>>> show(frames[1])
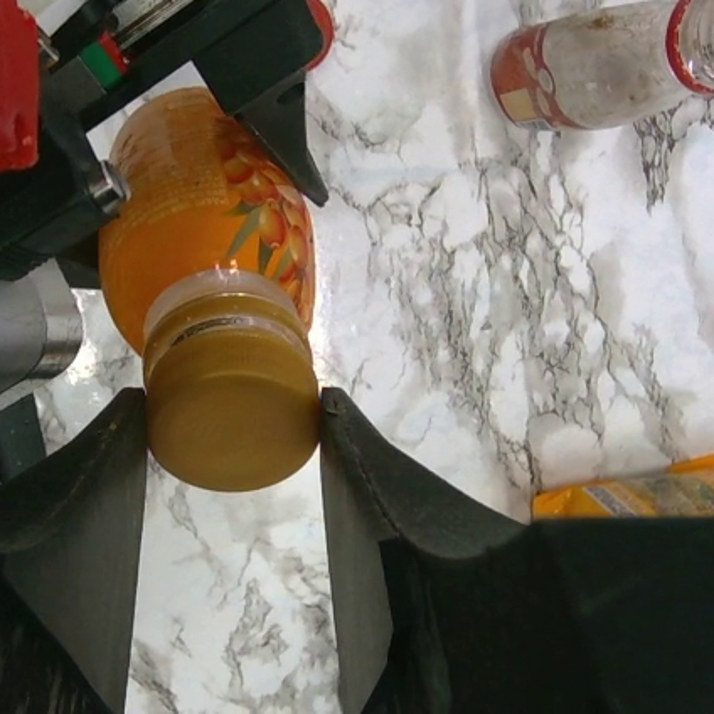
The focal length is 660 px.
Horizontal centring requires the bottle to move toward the left.
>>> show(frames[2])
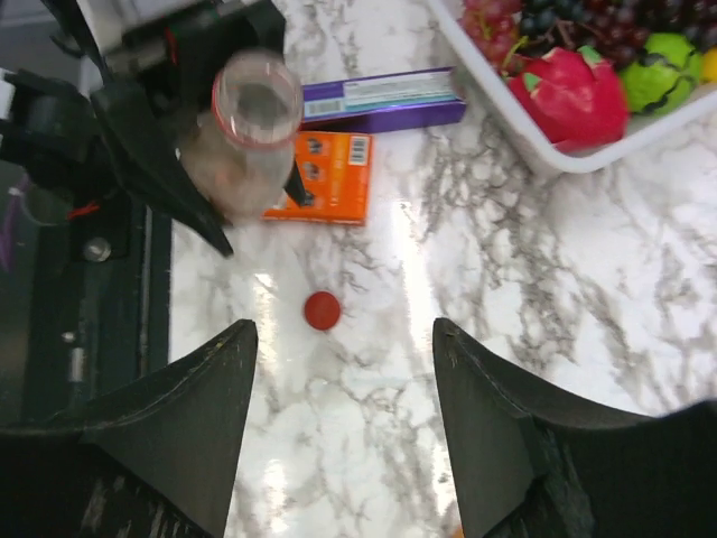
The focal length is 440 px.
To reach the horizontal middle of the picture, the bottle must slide right.
